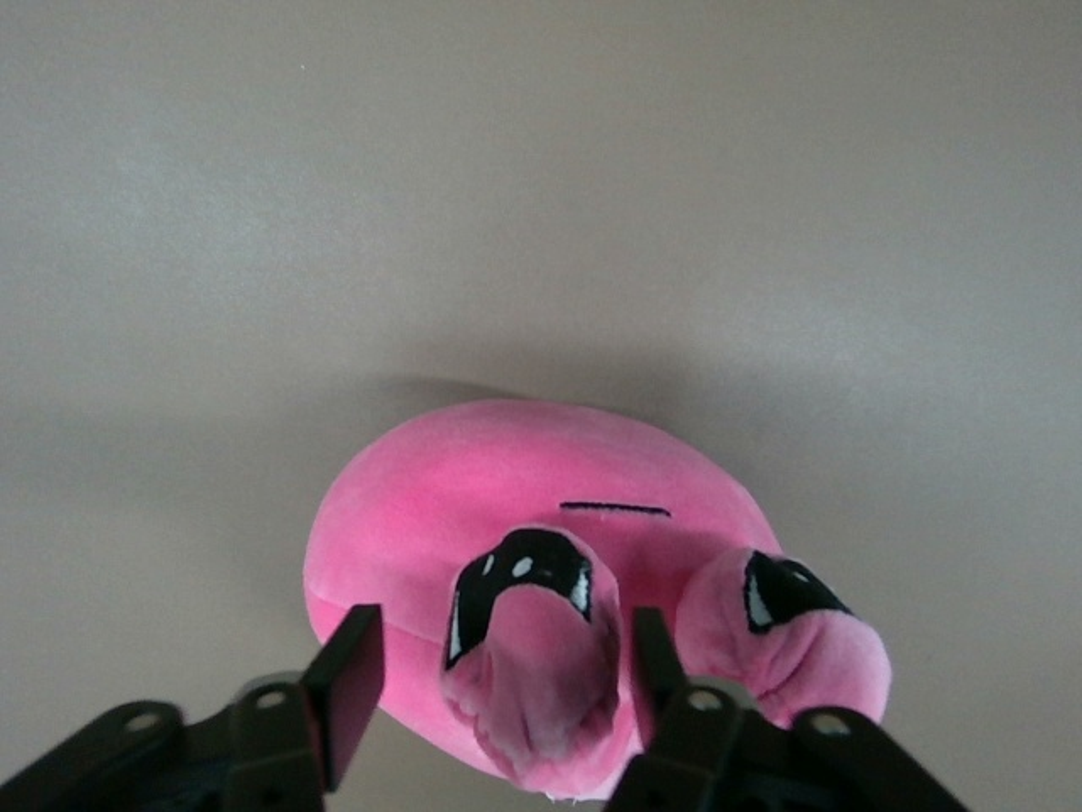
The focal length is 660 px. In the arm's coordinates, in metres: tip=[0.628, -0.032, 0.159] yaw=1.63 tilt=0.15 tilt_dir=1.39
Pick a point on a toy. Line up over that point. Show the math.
Toy: pixel (442, 537)
Where the gripper would land: (505, 661)
Offset right in the picture: about -0.015 m
Offset up in the picture: about 0.020 m
Picture right, in the arm's axes = (cos(yaw), sin(yaw)) = (cos(1.63), sin(1.63)) = (-0.059, 0.998)
Picture up, in the arm's axes = (-sin(yaw), cos(yaw)) = (-0.998, -0.059)
Move = offset right * picture right + offset up * picture up = -0.015 * (-0.059, 0.998) + 0.020 * (-0.998, -0.059) = (-0.019, -0.016) m
New position = tip + move = (0.628, -0.032) + (-0.019, -0.016) = (0.609, -0.048) m
Distance to move = sqrt((-0.019)^2 + (-0.016)^2) = 0.025 m
Lined up to begin with (within 0.02 m)? 0.025 >= 0.02, so no
